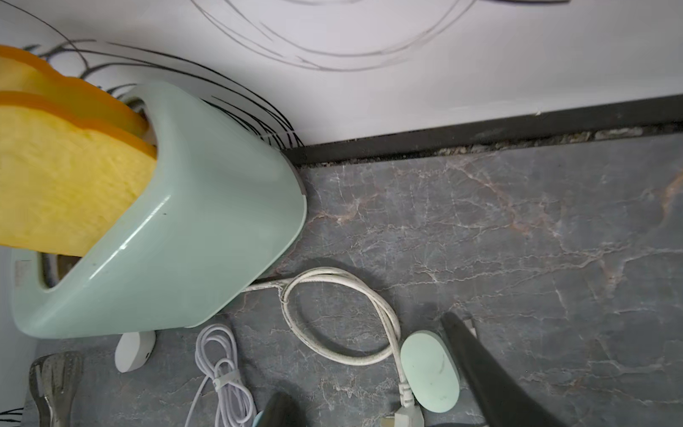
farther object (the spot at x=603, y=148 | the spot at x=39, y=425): the spot at x=39, y=425
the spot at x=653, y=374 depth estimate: 15.8 cm
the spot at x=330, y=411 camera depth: 23.9 cm
